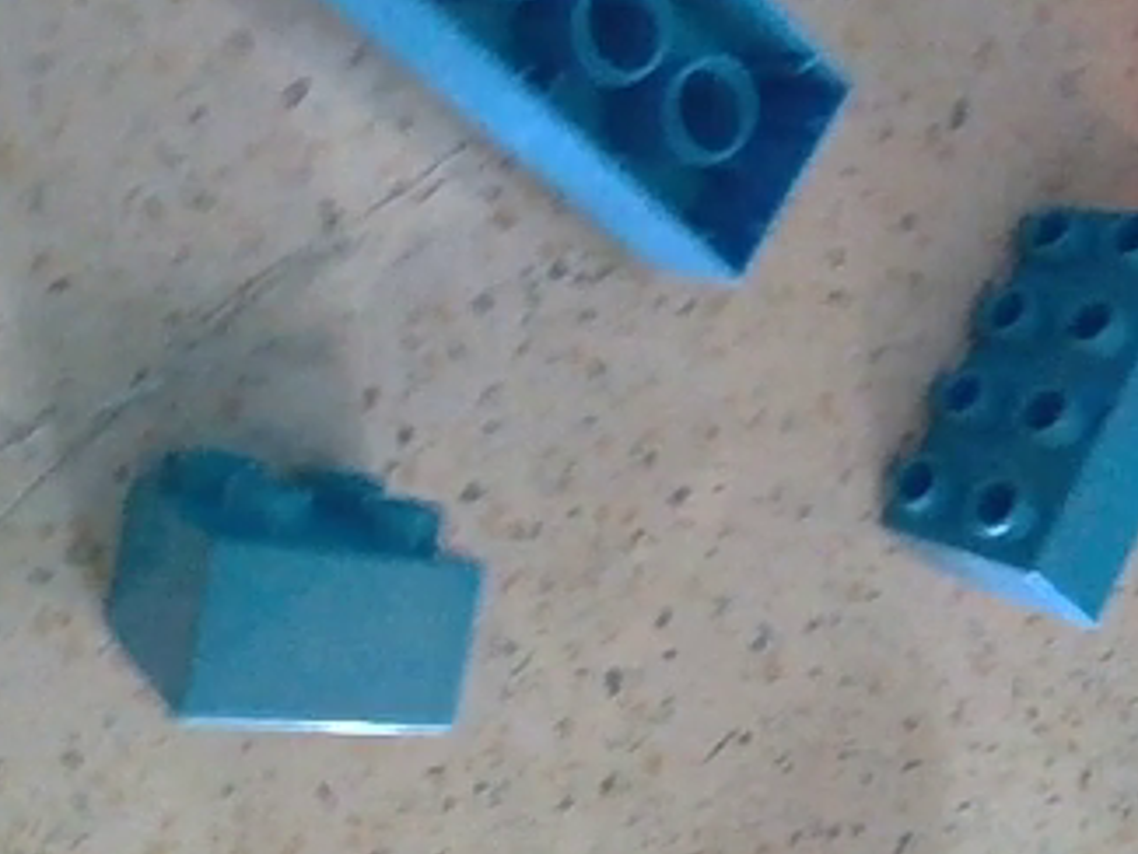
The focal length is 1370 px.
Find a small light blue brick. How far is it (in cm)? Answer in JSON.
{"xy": [292, 603], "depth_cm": 13.8}
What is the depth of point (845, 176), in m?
0.209
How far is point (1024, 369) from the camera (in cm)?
21.5
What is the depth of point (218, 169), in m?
0.160
